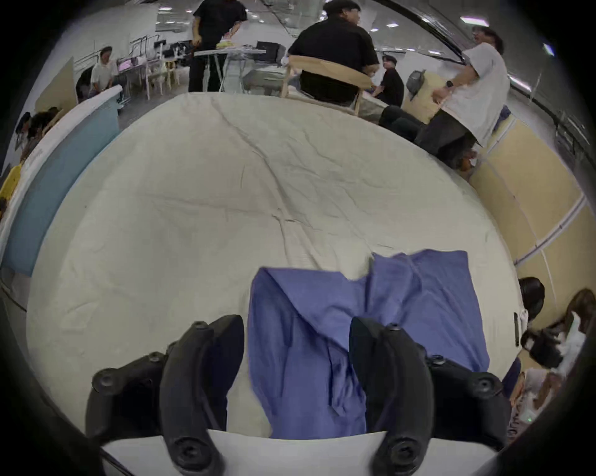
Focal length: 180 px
### What's the camera's distance to the point at [242, 305]? (in millimetres) Reply in plain English.
It's roughly 185 mm from the lens.

### How far is the point at [203, 281] from where the picture was taken? (in millimetres) Reply in plain English.
186 mm or so.

### Does the point at [347, 390] appear closer to the camera than the point at [408, 111] in this picture? True or false?
True.

### Could you estimate how far the point at [148, 212] is from the camera? (in millimetres) Reply in plain English.
209 mm.

